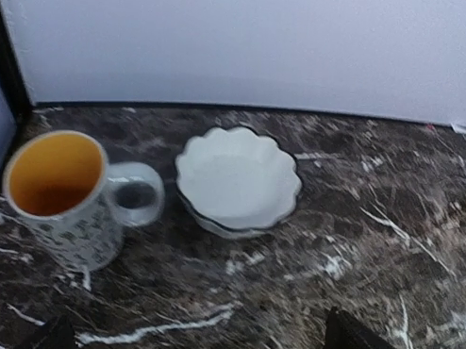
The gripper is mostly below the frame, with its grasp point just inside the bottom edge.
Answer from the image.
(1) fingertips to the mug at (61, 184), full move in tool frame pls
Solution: 125 millimetres left, then 45 millimetres down, then 188 millimetres forward
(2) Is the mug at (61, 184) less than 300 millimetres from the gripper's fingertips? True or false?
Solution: True
